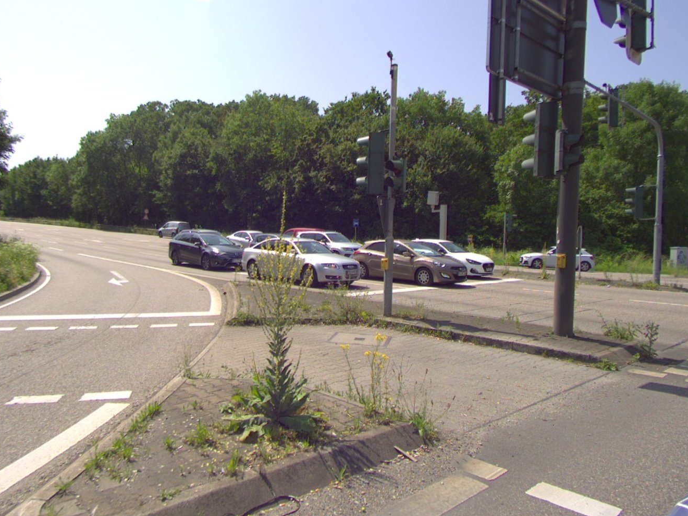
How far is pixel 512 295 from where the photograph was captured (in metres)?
15.1

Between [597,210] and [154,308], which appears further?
[597,210]

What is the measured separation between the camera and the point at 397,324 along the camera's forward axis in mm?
9136

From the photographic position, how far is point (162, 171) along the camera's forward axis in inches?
2396

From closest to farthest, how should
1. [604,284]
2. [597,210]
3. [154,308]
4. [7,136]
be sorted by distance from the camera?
[154,308]
[604,284]
[7,136]
[597,210]

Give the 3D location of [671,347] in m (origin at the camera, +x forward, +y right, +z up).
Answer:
(8.52, 4.87, -1.29)

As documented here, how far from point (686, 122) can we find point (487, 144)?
539 inches

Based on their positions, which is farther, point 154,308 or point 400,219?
point 400,219

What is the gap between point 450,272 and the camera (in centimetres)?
1713

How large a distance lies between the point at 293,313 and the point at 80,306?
16.5 feet

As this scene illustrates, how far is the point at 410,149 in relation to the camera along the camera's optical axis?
48791 mm

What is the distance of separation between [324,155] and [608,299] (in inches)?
1377

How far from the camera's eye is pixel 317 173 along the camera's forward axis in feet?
152

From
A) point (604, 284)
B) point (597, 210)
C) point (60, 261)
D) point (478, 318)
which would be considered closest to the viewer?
point (478, 318)

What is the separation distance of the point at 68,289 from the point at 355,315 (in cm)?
904

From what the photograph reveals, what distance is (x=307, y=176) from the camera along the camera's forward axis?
48.2m

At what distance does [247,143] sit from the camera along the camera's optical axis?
167 ft

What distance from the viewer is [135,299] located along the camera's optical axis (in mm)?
12085

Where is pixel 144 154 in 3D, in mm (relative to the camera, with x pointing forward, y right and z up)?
(66706, -26807, 13452)

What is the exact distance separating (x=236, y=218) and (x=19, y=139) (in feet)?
111

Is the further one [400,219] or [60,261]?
[400,219]

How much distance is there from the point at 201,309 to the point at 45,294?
17.5 feet

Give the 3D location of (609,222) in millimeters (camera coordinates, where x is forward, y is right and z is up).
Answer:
(41056, 19393, 2581)
